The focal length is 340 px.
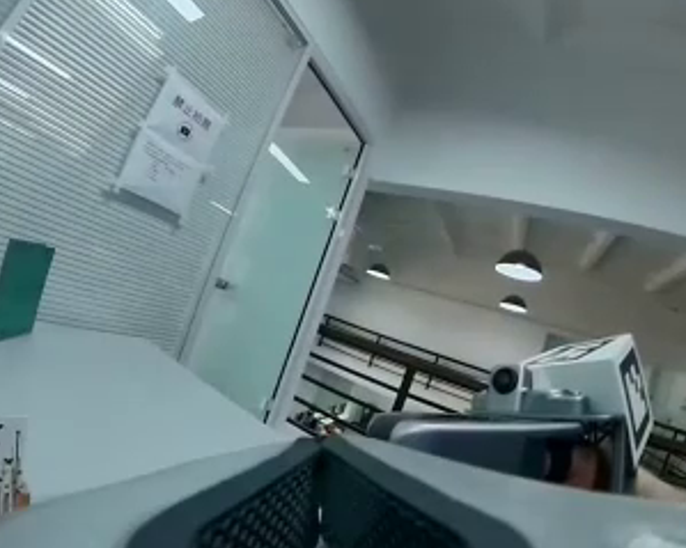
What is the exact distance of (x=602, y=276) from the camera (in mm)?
4714

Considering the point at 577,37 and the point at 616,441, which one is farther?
the point at 577,37

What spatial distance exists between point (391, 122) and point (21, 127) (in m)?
2.424

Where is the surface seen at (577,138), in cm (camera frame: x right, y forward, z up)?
(156.0, 198.5, 89.2)

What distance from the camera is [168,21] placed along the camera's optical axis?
1027 mm

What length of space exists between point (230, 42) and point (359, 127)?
3.970ft

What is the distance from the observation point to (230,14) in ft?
4.061

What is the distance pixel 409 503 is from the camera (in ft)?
0.238

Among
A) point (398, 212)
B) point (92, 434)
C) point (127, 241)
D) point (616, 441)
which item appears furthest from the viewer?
point (398, 212)

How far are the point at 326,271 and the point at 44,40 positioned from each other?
1972 mm

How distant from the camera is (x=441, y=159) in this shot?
2340 mm

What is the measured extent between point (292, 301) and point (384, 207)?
10.847 ft

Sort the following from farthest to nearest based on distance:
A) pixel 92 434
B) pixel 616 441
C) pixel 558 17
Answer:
1. pixel 558 17
2. pixel 92 434
3. pixel 616 441

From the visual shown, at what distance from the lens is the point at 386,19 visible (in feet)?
7.403

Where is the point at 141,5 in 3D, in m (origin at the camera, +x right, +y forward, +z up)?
(-0.699, 0.919, 0.947)

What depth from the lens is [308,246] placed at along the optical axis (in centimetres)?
222.0

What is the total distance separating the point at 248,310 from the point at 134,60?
1319 mm

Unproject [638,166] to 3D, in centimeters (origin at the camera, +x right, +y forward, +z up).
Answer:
(186.5, 176.5, 66.9)

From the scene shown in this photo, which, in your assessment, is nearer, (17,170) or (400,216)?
(17,170)

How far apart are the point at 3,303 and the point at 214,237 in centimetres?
92.6

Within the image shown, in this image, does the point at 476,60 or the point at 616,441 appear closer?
the point at 616,441

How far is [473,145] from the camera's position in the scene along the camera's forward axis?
227.6 cm

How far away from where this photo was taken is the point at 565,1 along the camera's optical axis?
6.068 feet
